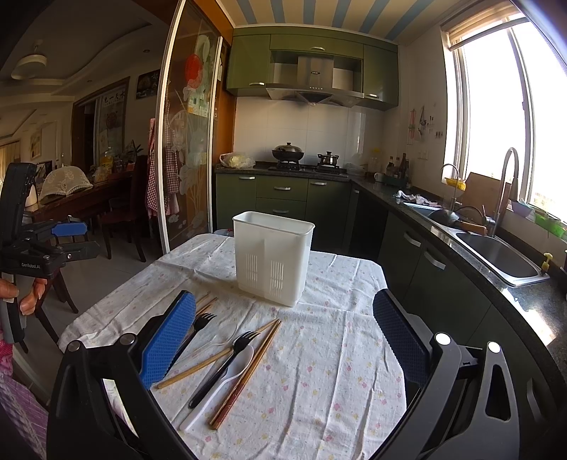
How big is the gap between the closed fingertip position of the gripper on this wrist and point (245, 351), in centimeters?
21.9

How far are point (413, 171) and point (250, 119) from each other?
5.916 ft

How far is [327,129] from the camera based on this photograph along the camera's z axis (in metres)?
2.22

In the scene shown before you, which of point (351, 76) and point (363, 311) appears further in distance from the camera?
point (351, 76)

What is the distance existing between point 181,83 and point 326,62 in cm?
145.0

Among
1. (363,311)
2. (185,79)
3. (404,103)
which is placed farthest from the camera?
(404,103)

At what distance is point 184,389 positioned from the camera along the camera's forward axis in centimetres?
22.0

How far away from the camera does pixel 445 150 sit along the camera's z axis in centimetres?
117.1

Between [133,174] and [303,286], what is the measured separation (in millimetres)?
1757

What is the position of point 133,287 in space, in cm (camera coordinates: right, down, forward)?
(-33.8, 12.2, 40.6)

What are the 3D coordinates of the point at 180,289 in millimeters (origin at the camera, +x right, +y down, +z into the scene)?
(-219, 122, 428)

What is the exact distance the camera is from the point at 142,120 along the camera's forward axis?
224.6 cm

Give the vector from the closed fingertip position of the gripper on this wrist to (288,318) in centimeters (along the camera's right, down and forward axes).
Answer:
(1.1, 11.9, 24.9)

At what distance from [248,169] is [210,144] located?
16.70 inches

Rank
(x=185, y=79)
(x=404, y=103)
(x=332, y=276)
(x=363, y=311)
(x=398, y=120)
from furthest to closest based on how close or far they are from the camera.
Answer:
1. (x=398, y=120)
2. (x=404, y=103)
3. (x=185, y=79)
4. (x=332, y=276)
5. (x=363, y=311)

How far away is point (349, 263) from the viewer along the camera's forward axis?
0.59 metres

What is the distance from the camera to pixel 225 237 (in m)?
0.70

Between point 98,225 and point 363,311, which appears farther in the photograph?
point 98,225

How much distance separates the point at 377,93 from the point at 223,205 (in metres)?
1.92

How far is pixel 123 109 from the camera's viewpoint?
2202 mm

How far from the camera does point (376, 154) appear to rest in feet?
7.23

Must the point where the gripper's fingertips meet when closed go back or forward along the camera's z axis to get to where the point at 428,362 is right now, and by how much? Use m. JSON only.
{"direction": "back", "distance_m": 0.073}

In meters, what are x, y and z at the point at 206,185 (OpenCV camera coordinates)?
(-0.678, -0.440, 1.869)

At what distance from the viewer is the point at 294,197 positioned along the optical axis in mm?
1984

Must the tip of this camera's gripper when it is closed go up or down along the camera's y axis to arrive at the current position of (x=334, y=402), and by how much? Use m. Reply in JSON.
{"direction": "down", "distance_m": 0.188}

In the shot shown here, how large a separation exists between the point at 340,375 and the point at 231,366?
0.16 meters

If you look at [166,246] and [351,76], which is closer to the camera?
[166,246]
